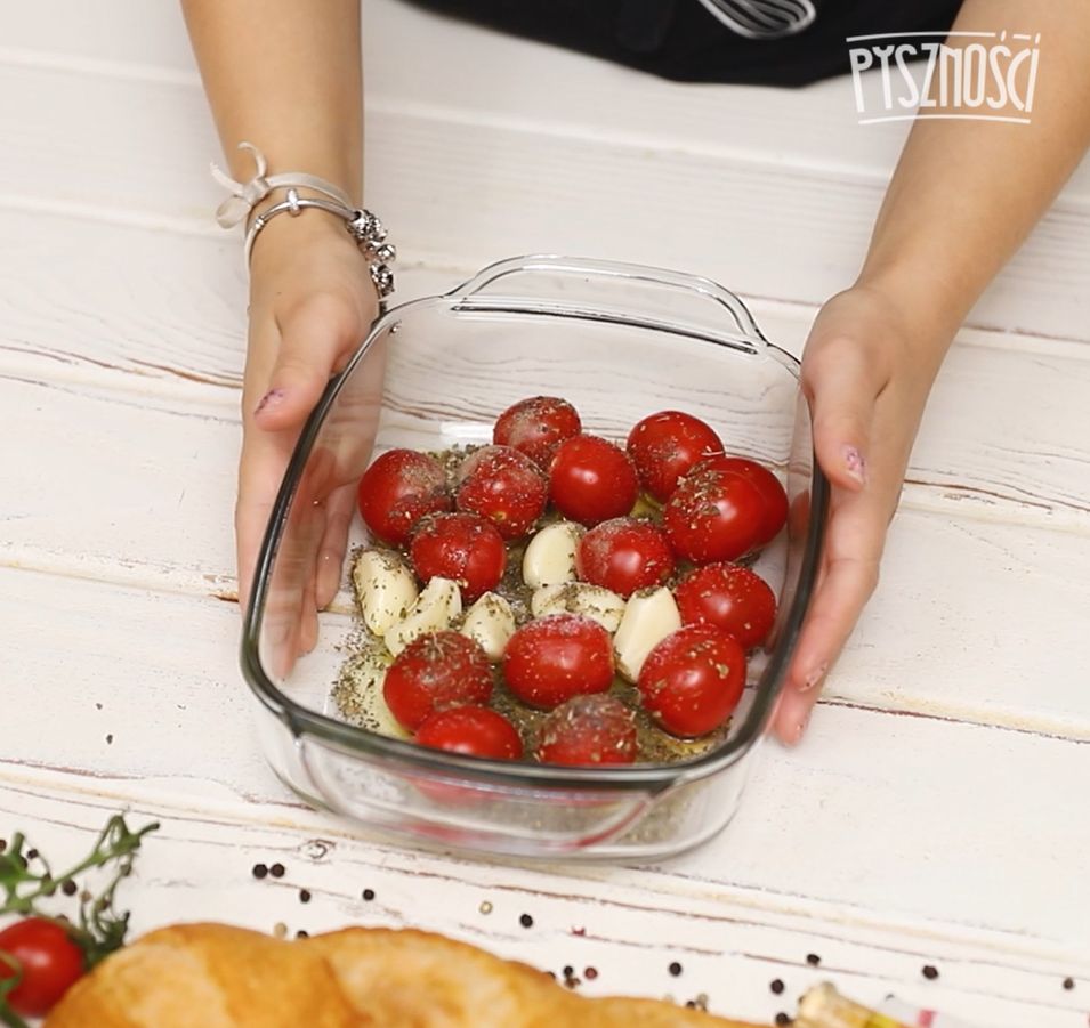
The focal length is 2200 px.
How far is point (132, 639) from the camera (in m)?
0.735
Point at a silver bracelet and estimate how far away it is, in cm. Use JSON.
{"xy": [296, 207], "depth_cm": 79.9}
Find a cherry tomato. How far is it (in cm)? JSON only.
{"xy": [693, 679], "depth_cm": 67.4}
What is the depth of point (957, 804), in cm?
69.9
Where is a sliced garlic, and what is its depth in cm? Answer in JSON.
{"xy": [644, 629], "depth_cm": 69.9}
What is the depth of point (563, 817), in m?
0.640
